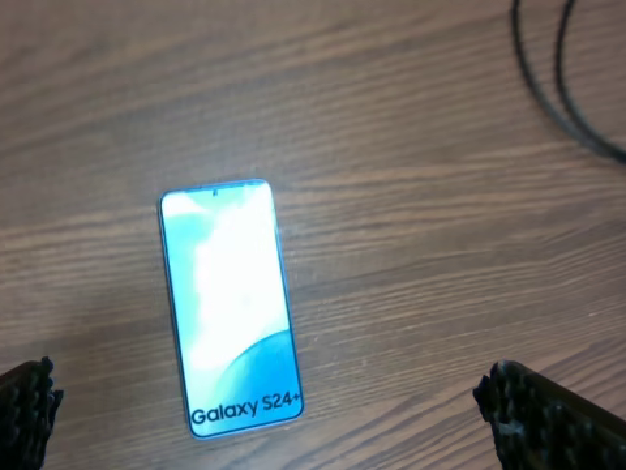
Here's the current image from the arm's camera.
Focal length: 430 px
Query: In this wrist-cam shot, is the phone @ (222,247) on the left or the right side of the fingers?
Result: left
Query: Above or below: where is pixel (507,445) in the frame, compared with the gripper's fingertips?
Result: below
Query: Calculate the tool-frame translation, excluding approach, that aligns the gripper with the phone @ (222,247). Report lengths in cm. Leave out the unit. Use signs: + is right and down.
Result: [-2.3, 5.9]
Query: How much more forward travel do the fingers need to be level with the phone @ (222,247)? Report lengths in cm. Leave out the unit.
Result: 18.0
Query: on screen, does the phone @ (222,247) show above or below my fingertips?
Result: above
